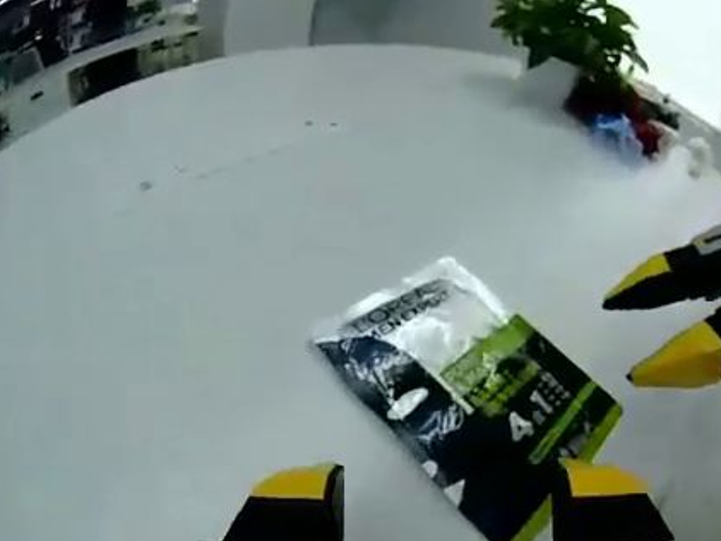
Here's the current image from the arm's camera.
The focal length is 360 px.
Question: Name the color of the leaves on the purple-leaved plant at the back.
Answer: Its leaves are green, not purple.

Question: nearer the camera? the flat foil packet at [466, 396] or the potted plant at [572, 28]
Answer: the flat foil packet

Question: please estimate depth for the spot at [214, 403]
A rough figure will do. Say it as you would aloud.
Answer: one hundred sixty-two millimetres

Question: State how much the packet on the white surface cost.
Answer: The photo can't show what the packet cost.

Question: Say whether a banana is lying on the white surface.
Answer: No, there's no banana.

